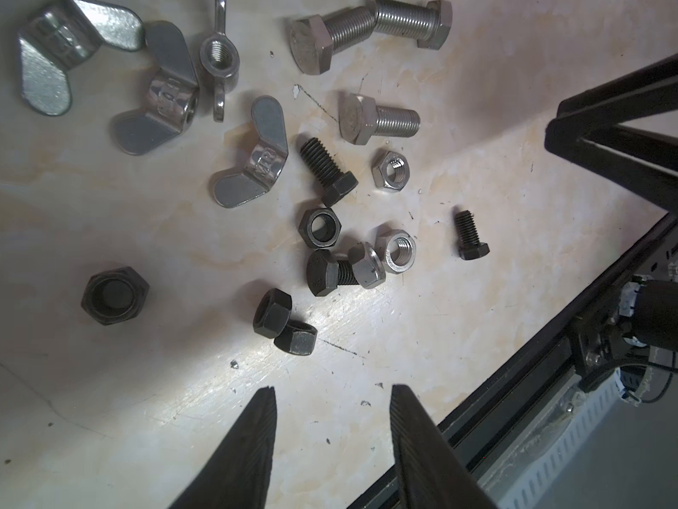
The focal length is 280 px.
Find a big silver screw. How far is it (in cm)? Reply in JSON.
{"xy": [423, 23], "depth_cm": 17.1}
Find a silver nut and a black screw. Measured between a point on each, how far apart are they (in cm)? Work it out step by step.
Silver nut: pixel (367, 266), depth ≈ 15.3 cm
Black screw: pixel (339, 183), depth ≈ 14.6 cm
Offset across the image ≈ 4.3 cm
Depth offset = 15.3 − 14.6 = 0.7 cm
Total distance = √(offset across the image² + depth offset²) = √(4.3² + 0.7²) = 4.4 cm
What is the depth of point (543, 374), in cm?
25.6
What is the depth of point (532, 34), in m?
0.238
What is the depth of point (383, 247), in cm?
17.3
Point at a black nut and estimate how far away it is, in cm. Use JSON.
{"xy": [115, 292], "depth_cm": 12.1}
